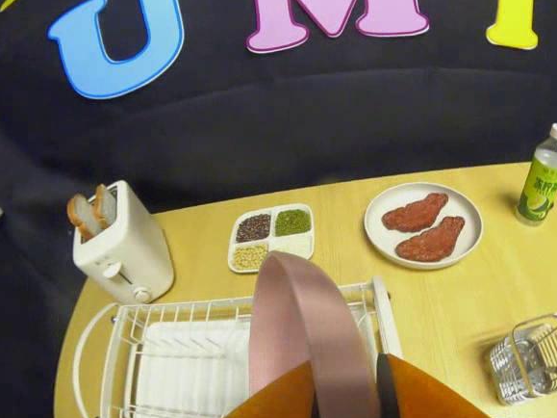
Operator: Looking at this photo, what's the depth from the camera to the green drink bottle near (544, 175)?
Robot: approximately 13.8 in
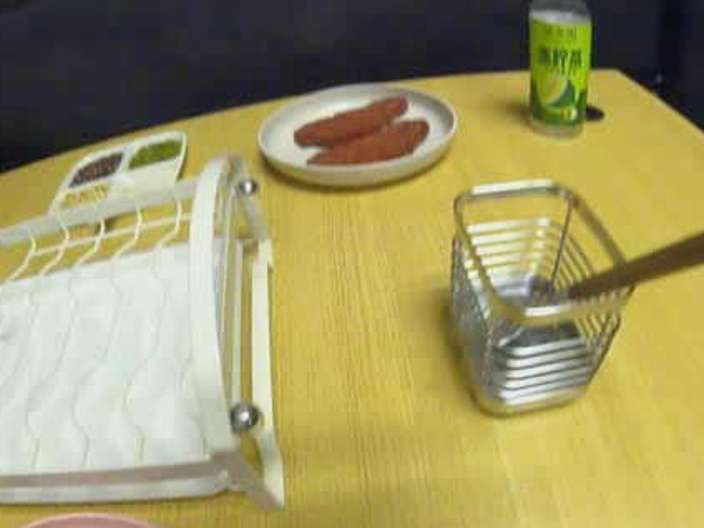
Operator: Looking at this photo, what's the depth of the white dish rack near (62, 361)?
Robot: approximately 13.4 in
